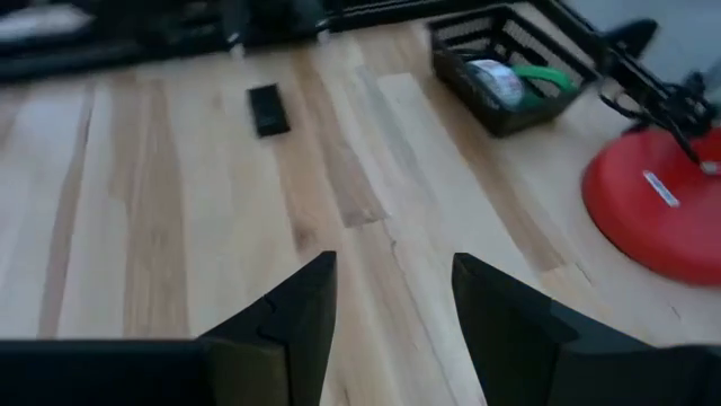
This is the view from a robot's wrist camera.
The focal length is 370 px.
Which way must the small black block at (x=267, y=111) move to reach the silvery clip, left or right?
=> right
Taking the green cylinder as the fixed target, in which direction, right or left, must the small black block at (x=267, y=111) travel within the frame?
=> right
Moving forward 20 centimetres, would the gripper's fingertips go farther than the small black block at (x=267, y=111)?
=> nope
